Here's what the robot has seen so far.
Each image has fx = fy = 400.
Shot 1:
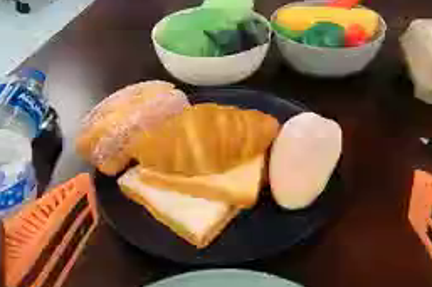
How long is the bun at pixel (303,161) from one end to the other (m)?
0.098m.
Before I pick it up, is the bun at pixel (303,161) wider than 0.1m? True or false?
False.
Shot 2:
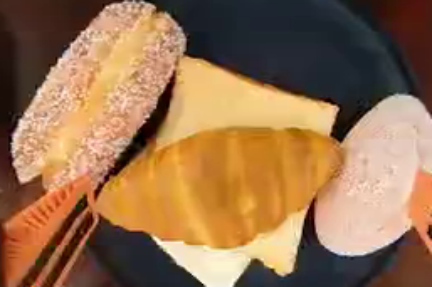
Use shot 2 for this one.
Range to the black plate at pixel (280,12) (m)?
0.294m.
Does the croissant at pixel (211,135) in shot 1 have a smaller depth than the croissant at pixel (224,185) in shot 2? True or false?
False.
